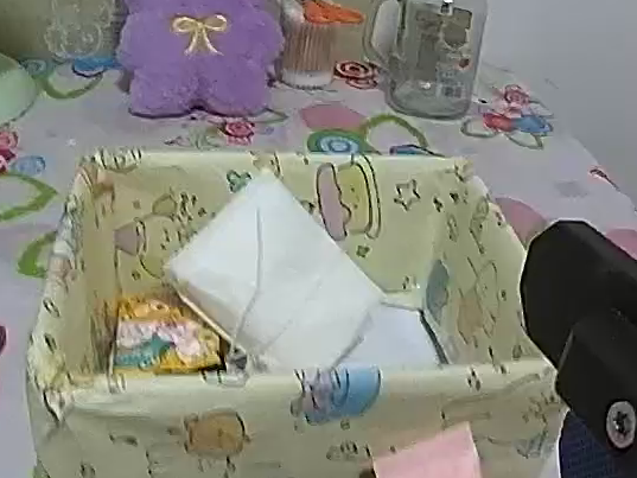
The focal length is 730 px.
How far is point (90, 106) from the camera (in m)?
0.614
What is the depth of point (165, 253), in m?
0.367
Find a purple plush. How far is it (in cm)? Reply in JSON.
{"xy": [202, 42], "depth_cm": 58.2}
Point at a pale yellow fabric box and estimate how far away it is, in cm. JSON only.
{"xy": [216, 454], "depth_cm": 23.5}
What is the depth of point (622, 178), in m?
0.874
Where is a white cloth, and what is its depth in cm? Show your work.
Position in the image: (261, 267)
Edge pixels: (212, 219), (345, 353)
Size in the image = sqrt((345 - 212)^2 + (353 - 219)^2) = 189 px
Actual size: about 8.8 cm
Depth = focal length * actual size / size in the image = 730 * 8.8 / 189 = 34.0 cm
